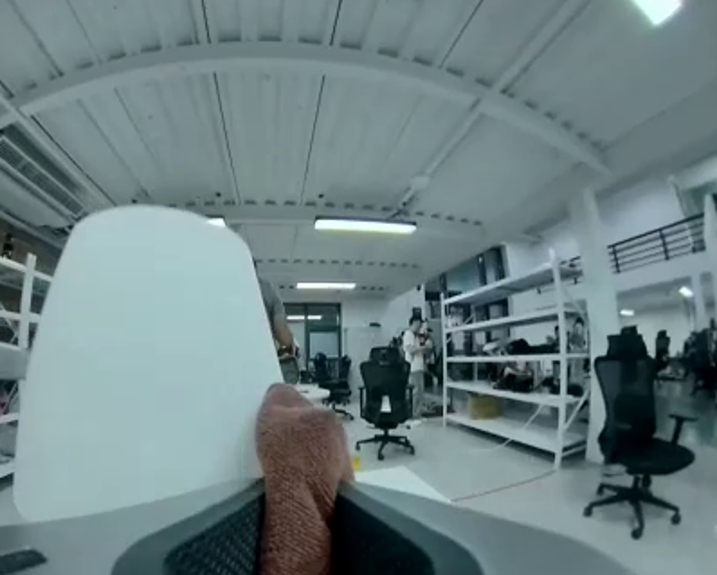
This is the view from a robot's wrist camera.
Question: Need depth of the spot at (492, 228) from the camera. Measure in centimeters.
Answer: 384.1

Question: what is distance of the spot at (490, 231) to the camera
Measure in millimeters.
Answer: 3861

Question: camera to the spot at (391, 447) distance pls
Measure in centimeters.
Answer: 275.5

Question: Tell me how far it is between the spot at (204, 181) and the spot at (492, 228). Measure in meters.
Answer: 3.669

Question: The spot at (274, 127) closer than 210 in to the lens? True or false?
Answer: true

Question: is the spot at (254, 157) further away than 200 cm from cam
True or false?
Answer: true

